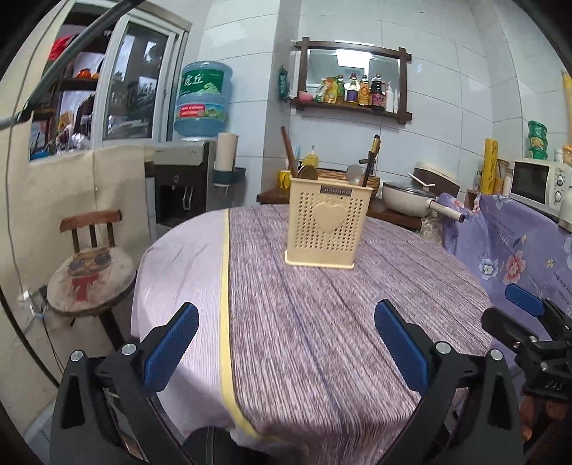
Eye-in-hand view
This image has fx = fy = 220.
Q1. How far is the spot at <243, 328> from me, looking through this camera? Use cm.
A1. 23.4 centimetres

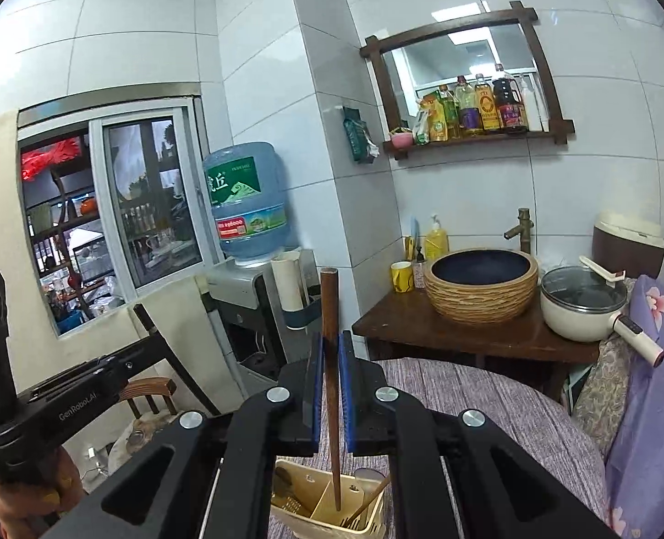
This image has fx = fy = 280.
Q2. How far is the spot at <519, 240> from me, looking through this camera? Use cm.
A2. 87.8 centimetres

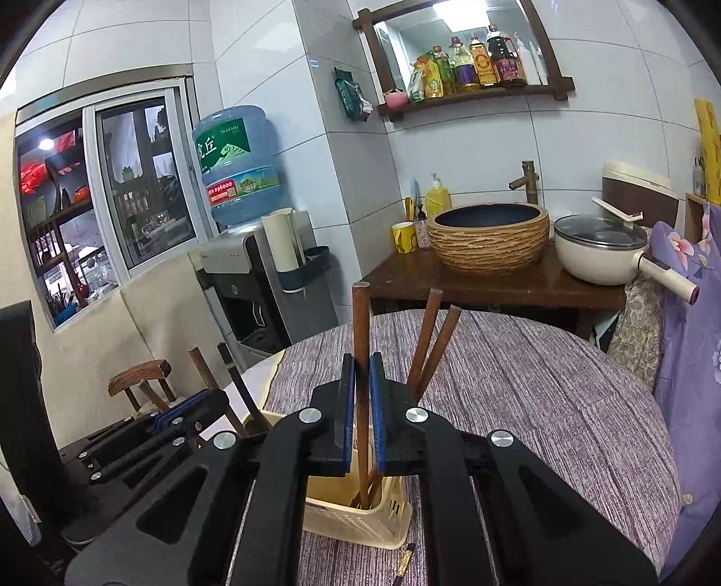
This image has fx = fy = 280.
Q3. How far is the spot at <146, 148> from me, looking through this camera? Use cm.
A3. 72.7 centimetres

